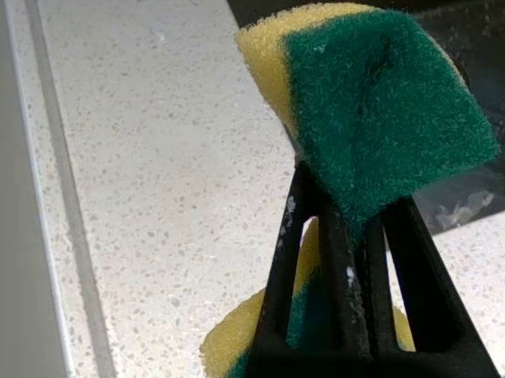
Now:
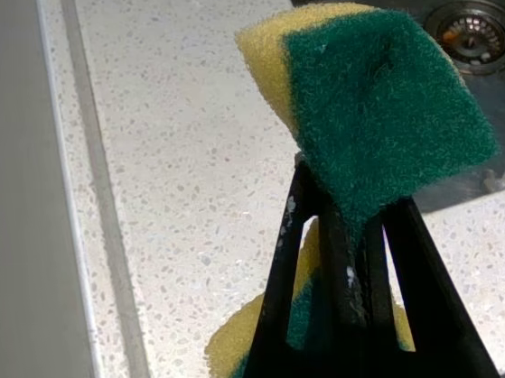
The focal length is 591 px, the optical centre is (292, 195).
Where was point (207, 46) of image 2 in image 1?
[174, 99]
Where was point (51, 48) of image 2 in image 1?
[28, 105]
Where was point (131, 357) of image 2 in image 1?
out of view
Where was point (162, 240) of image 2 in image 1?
[133, 283]
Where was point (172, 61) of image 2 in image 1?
[141, 114]
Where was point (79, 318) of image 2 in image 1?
[58, 361]
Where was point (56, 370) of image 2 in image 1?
out of view
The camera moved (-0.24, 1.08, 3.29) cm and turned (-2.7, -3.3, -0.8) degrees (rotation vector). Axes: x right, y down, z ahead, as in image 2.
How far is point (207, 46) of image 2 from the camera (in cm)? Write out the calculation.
Same point in image 1: (174, 99)
Lens distortion: small
Without the rotation = (174, 99) rotated by (2.7, 3.3, 0.8) degrees = (210, 70)
Parallax in y = 70 - 46 = 24 px
Pixels from centre = 70 - 195 = -125 px
Depth = (focal length * move down - pixels from centre * move ahead) / parallax = (591 * 1.08 - (-125) * 3.29) / 24 = (638.28 - (-411.25)) / 24 = 1049.53 / 24 = 43.7 cm
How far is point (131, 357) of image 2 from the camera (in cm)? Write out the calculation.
Same point in image 1: out of view, so can't triangulate
Depth by eye ≈ 30.0 cm
